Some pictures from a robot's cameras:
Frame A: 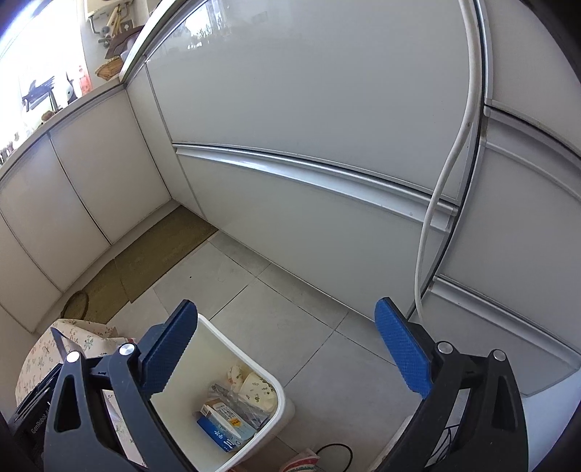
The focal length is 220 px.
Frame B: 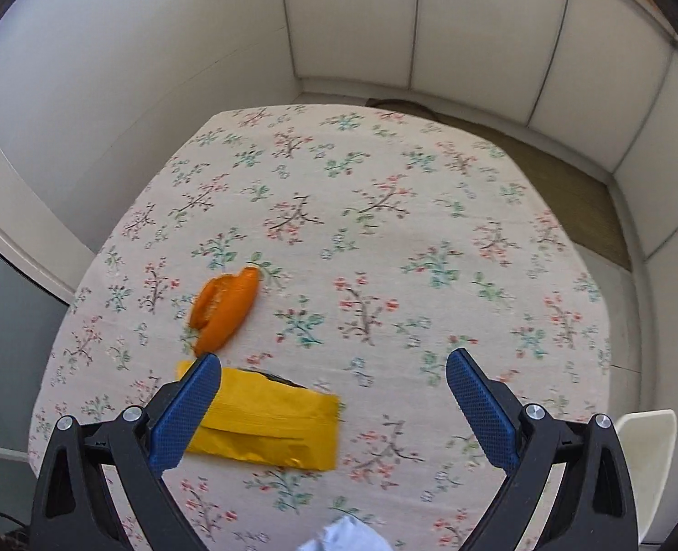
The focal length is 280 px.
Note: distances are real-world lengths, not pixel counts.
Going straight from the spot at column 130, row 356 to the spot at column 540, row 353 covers 373 mm.
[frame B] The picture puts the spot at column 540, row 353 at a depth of 194 mm.
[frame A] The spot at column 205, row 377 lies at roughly 386 mm from the camera.
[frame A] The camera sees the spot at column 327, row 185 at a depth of 292 mm.
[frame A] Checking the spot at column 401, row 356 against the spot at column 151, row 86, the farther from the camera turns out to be the spot at column 151, row 86.
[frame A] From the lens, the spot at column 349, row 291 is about 424 mm away.
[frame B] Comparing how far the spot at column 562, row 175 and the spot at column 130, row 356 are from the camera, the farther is the spot at column 562, row 175.
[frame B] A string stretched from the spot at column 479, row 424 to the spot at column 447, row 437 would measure 124 mm.
